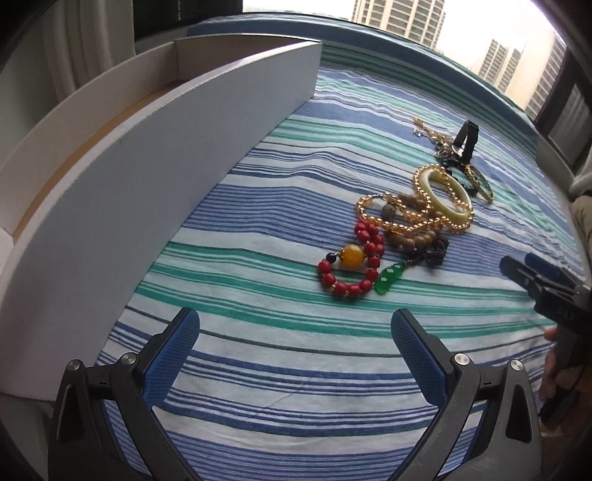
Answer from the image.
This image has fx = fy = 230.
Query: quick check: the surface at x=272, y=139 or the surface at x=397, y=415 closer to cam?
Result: the surface at x=397, y=415
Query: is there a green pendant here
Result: yes
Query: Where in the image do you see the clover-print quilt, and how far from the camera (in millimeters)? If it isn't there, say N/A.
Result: N/A
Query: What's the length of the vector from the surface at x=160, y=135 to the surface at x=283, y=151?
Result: 145 millimetres
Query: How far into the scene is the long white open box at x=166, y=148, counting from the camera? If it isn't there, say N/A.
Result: 118 millimetres
